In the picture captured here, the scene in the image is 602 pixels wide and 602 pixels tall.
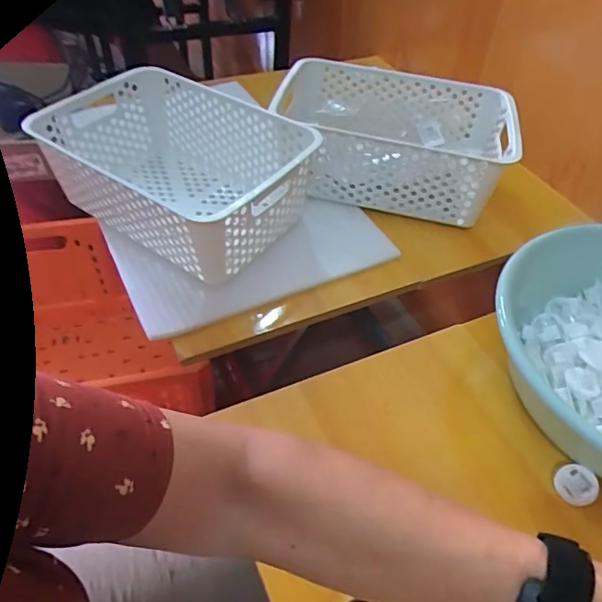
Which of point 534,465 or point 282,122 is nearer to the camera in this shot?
point 534,465

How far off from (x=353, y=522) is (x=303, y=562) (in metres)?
0.04

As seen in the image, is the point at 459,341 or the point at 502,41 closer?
the point at 459,341

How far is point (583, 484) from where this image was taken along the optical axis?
44.1cm

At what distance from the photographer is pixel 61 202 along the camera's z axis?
100.1 cm

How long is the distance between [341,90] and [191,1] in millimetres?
750

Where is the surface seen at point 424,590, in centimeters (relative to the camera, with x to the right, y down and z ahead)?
(6.3, 14.8, 26.2)

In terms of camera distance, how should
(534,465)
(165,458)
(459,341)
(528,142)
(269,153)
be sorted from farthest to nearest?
(528,142), (269,153), (459,341), (534,465), (165,458)

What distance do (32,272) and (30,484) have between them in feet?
2.91

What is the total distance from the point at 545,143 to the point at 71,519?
1129 millimetres

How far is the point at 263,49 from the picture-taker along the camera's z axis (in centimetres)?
145.7

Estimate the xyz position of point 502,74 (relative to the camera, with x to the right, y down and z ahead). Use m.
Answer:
(0.399, -0.448, 1.017)

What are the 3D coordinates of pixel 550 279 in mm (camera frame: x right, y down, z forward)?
(277, -24, 572)

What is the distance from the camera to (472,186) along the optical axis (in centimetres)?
62.3

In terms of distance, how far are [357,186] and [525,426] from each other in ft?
1.13

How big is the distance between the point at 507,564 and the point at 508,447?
0.27 m

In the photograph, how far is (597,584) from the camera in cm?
23.6

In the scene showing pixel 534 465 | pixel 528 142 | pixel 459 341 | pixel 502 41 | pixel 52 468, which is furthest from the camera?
pixel 528 142

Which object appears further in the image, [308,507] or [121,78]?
[121,78]

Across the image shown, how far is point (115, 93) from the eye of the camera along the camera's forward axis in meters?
0.65

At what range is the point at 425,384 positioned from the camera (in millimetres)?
533

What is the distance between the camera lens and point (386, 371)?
1.756ft

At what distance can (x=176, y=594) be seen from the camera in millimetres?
458
